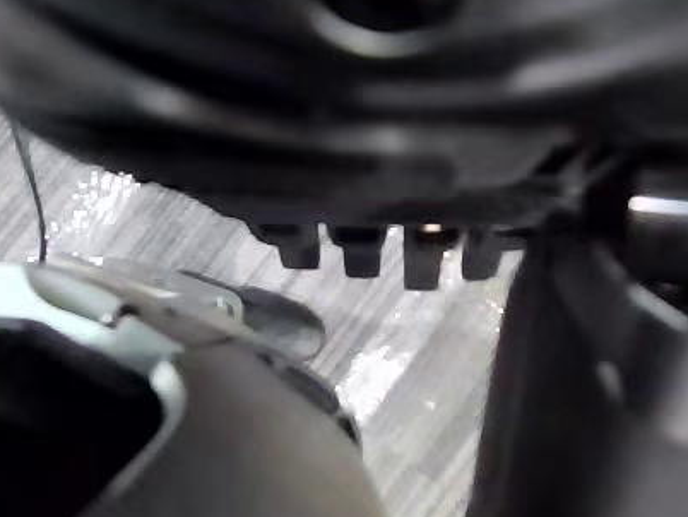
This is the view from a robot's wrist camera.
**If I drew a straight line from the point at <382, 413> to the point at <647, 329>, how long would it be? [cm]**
Approx. 59.8 centimetres

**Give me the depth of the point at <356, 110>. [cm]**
Approx. 4.7 centimetres

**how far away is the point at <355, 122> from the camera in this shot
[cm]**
Approx. 4.8 centimetres

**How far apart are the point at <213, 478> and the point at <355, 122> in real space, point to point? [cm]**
Approx. 5.3 centimetres

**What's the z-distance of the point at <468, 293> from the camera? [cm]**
Approx. 60.3 centimetres

